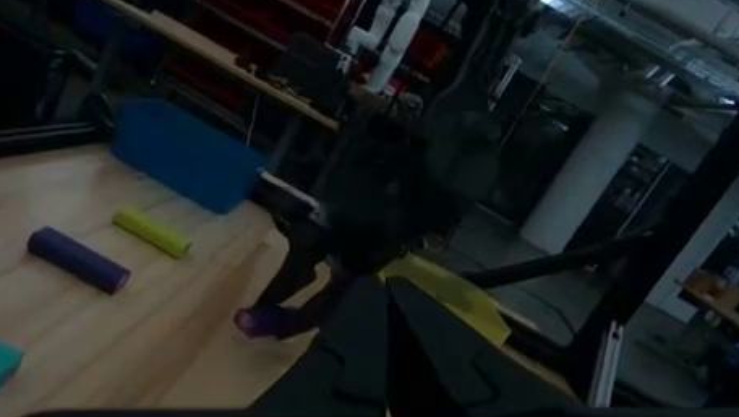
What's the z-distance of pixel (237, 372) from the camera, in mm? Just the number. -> 397
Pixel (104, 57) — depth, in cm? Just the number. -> 310.6
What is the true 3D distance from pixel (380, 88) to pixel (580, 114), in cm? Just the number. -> 278.4
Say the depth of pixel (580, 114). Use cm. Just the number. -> 482.1
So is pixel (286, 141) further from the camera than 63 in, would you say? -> yes
